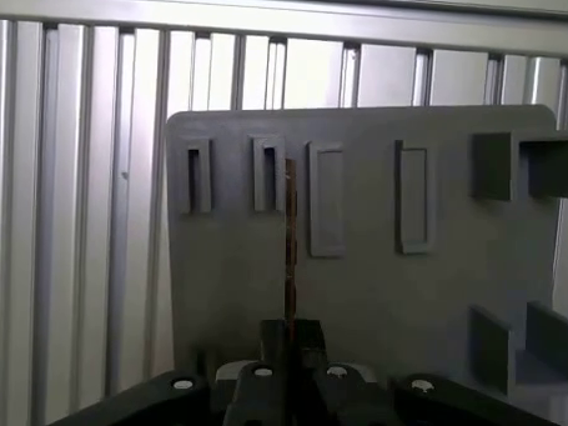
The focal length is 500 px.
How far off is the grey tray located at (386, 305) from whoever took this picture (centimeters)? A rough figure will do. Reply in plain English.
27 cm or so.
Tell me the distance from the viewpoint to point (9, 204). [centimeters] A rough figure will do. Reply in plain English.
That's 25 cm.
Give an estimate of the distance between the grey tray located at (386, 305) and point (236, 23). [centimeters] A rough figure will do. Reply in plain English.
I get 17 cm.
Estimate, in the real 3D scene, the distance from point (141, 39) to point (9, 204). [centimeters] A rough figure will do. Reply in plain English.
The distance is about 11 cm.
camera to point (406, 153) distance pls
[centimeters] A rough figure will do. Reply in plain English.
Approximately 25 cm.
What's the camera's distance to point (236, 23) (centimeters)? A rough figure will do. Reply in plain English.
Around 25 cm.
Find the distance between point (141, 39) and the camera. [centimeters] A rough figure will do. Reply in plain English.
It's roughly 25 cm from the lens.
